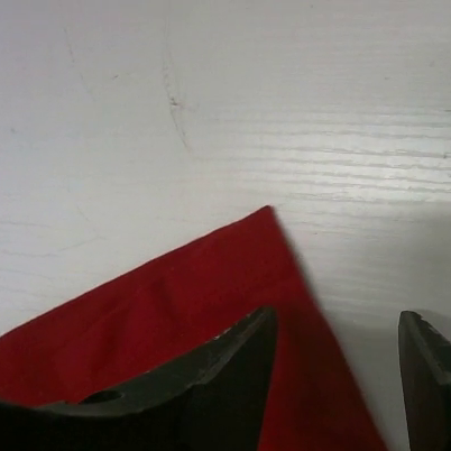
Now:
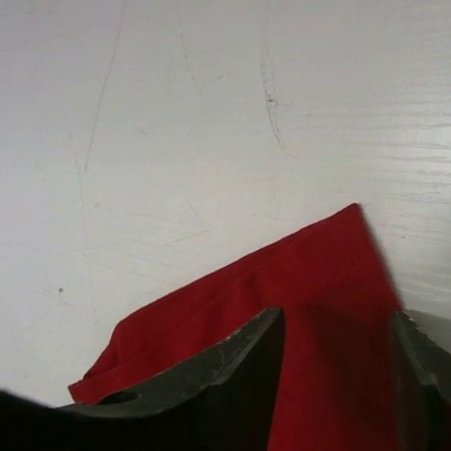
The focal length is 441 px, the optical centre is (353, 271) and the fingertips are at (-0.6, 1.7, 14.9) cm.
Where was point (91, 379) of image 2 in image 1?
out of view
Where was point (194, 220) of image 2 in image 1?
[85, 226]
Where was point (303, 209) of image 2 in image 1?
[214, 211]
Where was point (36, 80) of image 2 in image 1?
out of view
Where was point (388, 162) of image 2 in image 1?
[298, 165]
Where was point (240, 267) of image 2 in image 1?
[145, 272]
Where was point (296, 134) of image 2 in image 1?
[204, 137]
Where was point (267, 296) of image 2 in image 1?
[177, 301]
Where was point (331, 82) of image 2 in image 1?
[239, 89]
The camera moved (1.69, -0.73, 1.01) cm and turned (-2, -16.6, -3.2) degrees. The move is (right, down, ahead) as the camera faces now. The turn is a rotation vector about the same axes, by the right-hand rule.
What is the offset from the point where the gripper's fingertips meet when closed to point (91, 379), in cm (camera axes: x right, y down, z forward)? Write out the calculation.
Same point in image 1: out of view, so can't triangulate
Depth by eye ≈ 23.1 cm
Right of the camera ≈ -13.9 cm
Down from the camera ≈ 5.7 cm
Offset = (right, down, depth) - fingertips = (-13.9, 5.7, 23.1) - (-0.6, 1.7, 14.9) = (-13.3, 4.0, 8.2) cm
Between the fingers? no
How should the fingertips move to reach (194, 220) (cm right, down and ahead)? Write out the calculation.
Same point in image 1: (85, 226)
Lens distortion: small
With the camera's turn undone = (85, 226) rotated by (2, 16.6, 3.2) degrees = (239, 207)
Shift in x = 239 - 194 = 45 px
Pixels from centre = 239 - 353 = -114 px
Depth = (focal length · move right - pixels from centre · move ahead) / shift = (441 · 1.69 - (-114) · 1.01) / 45 = (745.29 - (-115.14)) / 45 = 860.43 / 45 = 19.1 cm
Right of the camera = (x - centre x) · depth / focal length = (194 - 353) · 19.1 / 441 = -6.9 cm
Down from the camera = (y - centre y) · depth / focal length = (220 - 271) · 19.1 / 441 = -2.2 cm
Offset = (right, down, depth) - fingertips = (-6.9, -2.2, 19.1) - (-0.6, 1.7, 14.9) = (-6.3, -3.9, 4.2) cm
Between the fingers? no
